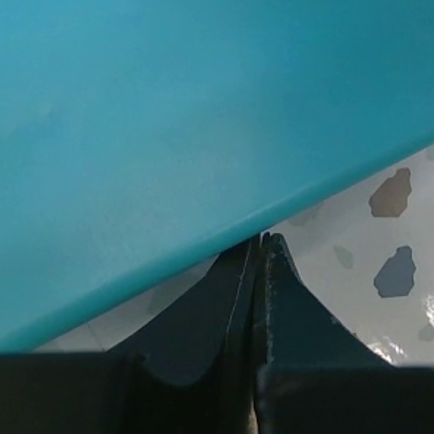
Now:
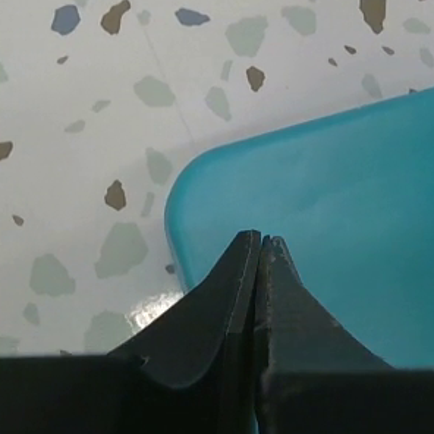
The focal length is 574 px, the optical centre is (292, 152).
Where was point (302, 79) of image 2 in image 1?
out of view
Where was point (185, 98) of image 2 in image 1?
out of view
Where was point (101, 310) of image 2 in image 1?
out of view
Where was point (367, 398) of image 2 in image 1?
on the gripper
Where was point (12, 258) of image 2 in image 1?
out of view
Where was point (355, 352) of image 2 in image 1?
on the gripper
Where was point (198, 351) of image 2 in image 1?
on the gripper
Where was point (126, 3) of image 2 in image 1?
out of view
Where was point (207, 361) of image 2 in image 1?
on the gripper
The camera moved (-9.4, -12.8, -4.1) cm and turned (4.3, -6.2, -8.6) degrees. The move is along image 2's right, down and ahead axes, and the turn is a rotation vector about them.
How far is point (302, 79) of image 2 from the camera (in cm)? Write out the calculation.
Same point in image 1: out of view, so can't triangulate
Depth ≈ 27.0 cm
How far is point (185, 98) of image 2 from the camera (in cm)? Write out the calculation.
Same point in image 1: out of view, so can't triangulate
Depth ≈ 25.7 cm
